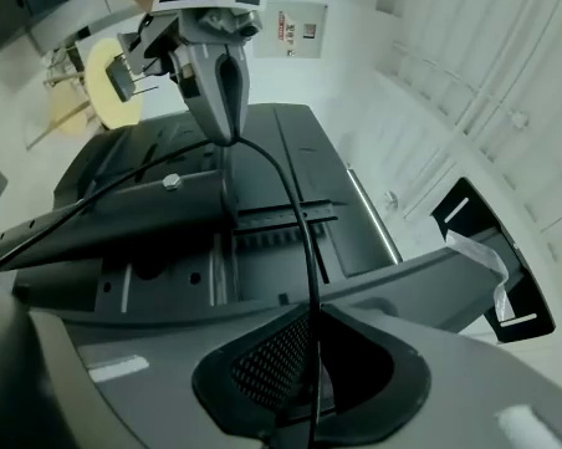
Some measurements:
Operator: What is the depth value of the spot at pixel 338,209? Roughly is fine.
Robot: 0.3 m
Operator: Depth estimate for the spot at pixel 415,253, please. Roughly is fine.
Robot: 1.6 m
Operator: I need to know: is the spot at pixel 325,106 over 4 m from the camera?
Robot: No
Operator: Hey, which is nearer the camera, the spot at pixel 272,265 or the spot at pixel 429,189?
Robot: The spot at pixel 272,265
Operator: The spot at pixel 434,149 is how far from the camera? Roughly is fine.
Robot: 1.1 m
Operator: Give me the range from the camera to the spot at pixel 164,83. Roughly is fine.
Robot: 1.3 m
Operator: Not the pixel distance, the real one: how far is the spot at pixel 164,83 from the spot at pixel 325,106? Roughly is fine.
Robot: 1.6 m
